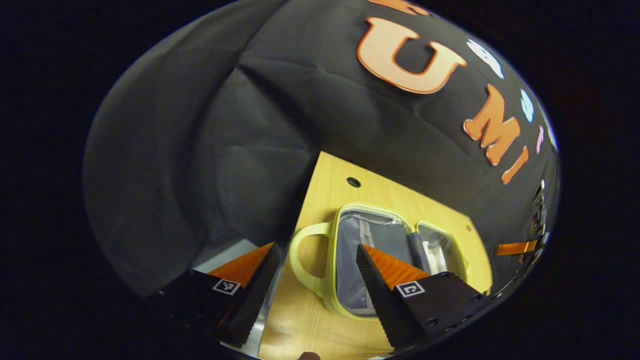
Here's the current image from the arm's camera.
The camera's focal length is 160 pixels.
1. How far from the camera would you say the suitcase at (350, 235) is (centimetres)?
Roughly 32.8 centimetres.
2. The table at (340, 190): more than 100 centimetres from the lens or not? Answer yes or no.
no
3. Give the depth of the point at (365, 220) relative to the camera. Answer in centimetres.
Somewhere near 37.3 centimetres.
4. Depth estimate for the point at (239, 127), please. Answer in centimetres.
About 46.5 centimetres.
